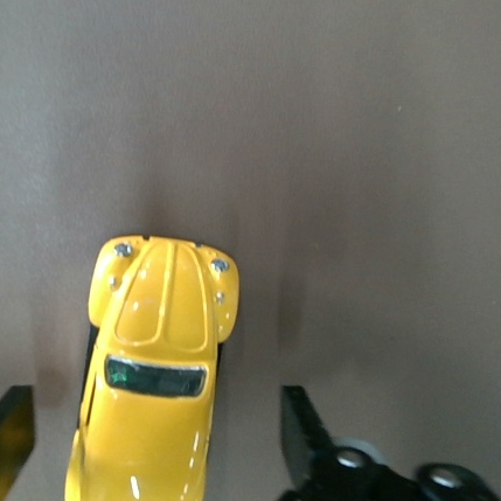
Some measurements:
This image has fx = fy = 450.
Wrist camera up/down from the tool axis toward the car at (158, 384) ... up
